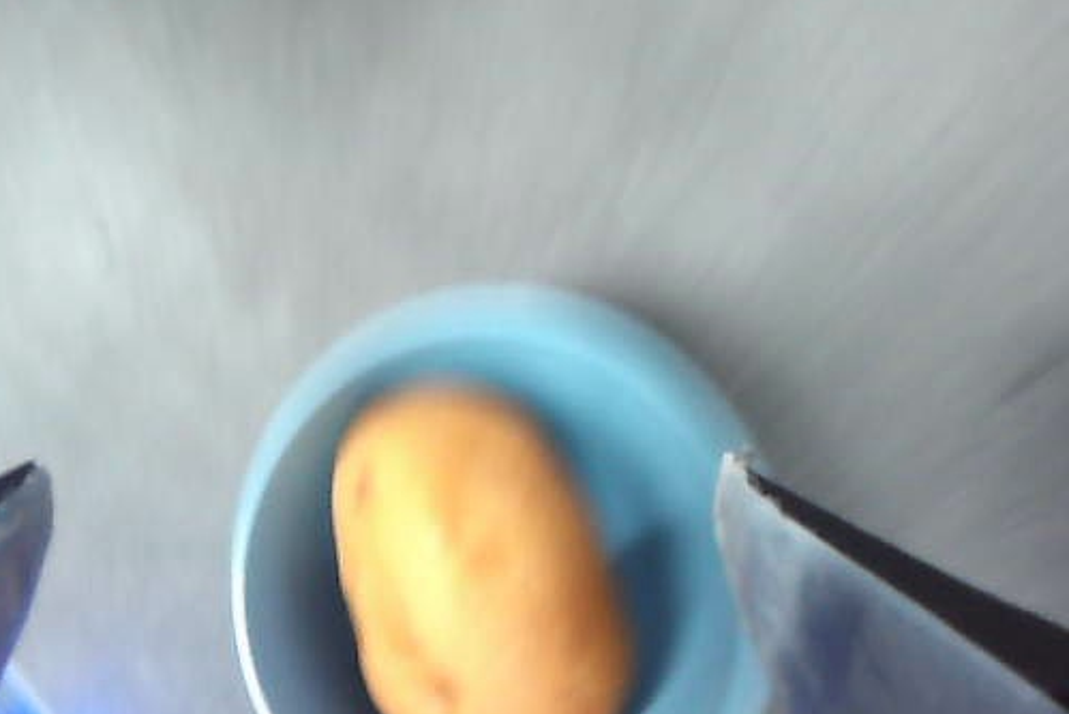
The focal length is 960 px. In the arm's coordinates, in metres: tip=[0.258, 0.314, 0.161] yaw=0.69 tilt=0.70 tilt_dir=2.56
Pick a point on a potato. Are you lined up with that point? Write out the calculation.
Potato: at (478, 592)
Where the gripper would land, going straight down: (486, 525)
Gap right in the image ≈ -0.002 m
Gap up in the image ≈ -0.014 m
Image right, in the arm's axes = (cos(yaw), sin(yaw)) = (cos(0.69), sin(0.69)) = (0.771, 0.637)
Image up, in the arm's axes = (-sin(yaw), cos(yaw)) = (-0.637, 0.771)
Move = gap right · image right + gap up · image up = -0.002 · (0.771, 0.637) + (-0.014) · (-0.637, 0.771) = (0.007, -0.012) m
Target = tip + move = (0.258, 0.314) + (0.007, -0.012) = (0.265, 0.302) m
Length of the move = √(0.007² + (-0.012)²) = 0.014 m
Lined up (within 0.02 m)? 0.014 < 0.02, so yes
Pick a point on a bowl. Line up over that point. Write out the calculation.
Bowl: at (290, 496)
Where the gripper would land, going straight down: (486, 525)
Gap right in the image ≈ -0.050 m
Gap up in the image ≈ 0.008 m
Image right, in the arm's axes = (cos(yaw), sin(yaw)) = (cos(0.69), sin(0.69)) = (0.771, 0.637)
Image up, in the arm's axes = (-sin(yaw), cos(yaw)) = (-0.637, 0.771)
Move = gap right · image right + gap up · image up = -0.050 · (0.771, 0.637) + 0.008 · (-0.637, 0.771) = (-0.044, -0.026) m
Target = tip + move = (0.258, 0.314) + (-0.044, -0.026) = (0.214, 0.288) m
Length of the move = √((-0.044)² + (-0.026)²) = 0.051 m
Lined up before the move (within 0.02 m)? 0.051 ≥ 0.02, so no
